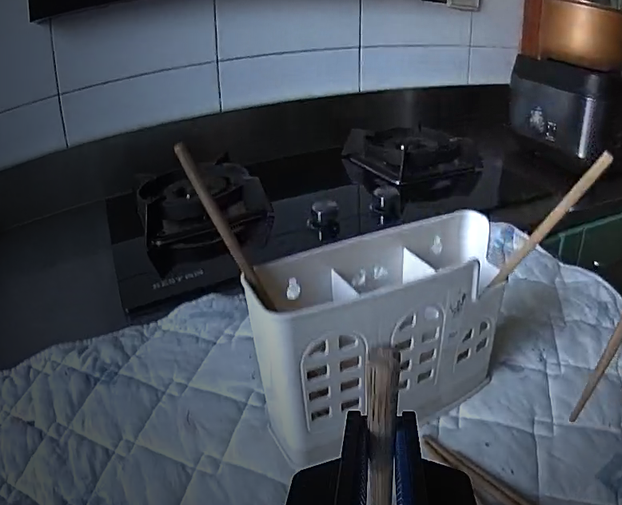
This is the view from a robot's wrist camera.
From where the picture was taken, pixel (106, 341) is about 19 in away.
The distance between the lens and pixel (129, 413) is 16 in.
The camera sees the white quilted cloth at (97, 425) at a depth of 15 in.
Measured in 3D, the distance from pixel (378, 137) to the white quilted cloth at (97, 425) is 31 in.
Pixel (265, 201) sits 31 in from the camera.
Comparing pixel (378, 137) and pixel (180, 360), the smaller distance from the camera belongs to pixel (180, 360).
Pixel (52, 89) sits 33 in from the camera.
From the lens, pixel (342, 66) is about 42 in away.
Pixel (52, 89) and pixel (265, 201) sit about 20 in from each other.
